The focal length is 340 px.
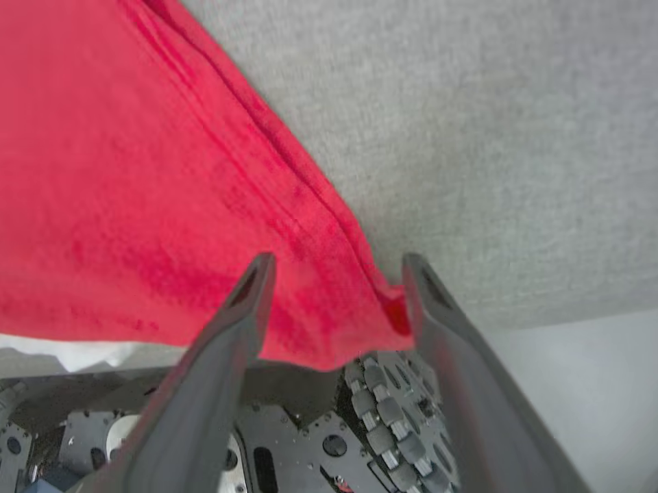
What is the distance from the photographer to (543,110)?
10.6 centimetres

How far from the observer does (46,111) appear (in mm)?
126

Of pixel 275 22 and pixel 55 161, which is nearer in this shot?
pixel 275 22

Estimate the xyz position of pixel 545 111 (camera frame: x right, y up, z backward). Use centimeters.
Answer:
(7.0, 4.4, -10.6)

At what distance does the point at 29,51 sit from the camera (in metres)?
0.117

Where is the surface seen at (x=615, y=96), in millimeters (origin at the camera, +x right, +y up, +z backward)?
(91, 48, -102)

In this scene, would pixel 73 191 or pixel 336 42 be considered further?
pixel 73 191

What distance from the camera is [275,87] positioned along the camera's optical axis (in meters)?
0.116

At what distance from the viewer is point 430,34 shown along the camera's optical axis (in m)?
0.104

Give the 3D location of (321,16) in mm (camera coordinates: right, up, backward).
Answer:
(-2, 74, -106)

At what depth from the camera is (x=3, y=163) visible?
0.447ft

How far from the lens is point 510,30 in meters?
0.100

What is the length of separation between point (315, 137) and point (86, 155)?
0.092 metres

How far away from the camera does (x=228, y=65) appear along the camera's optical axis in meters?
0.111

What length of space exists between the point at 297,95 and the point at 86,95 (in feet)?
0.259

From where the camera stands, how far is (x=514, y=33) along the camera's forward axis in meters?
0.100

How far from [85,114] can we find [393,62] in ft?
0.378

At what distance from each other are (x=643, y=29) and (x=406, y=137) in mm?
77

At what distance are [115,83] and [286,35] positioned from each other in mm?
64

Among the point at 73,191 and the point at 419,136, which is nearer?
the point at 419,136

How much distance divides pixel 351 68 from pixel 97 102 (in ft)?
0.310
